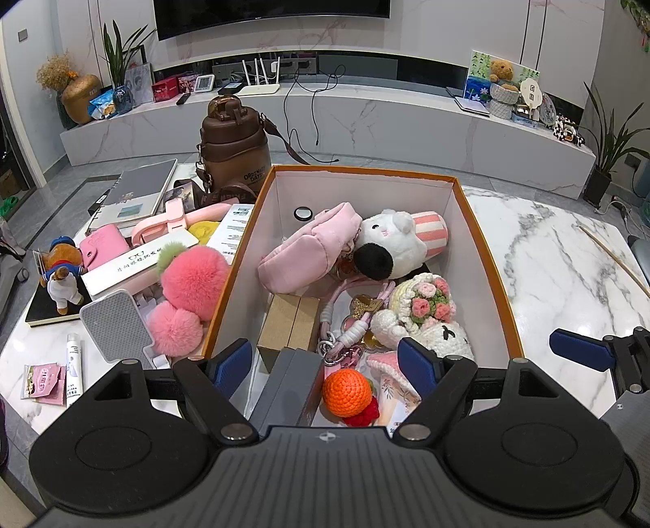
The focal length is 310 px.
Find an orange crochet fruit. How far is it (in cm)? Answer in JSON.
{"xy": [346, 389], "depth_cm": 17.2}
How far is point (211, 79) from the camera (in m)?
1.37
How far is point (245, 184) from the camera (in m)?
0.33
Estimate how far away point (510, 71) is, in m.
1.01
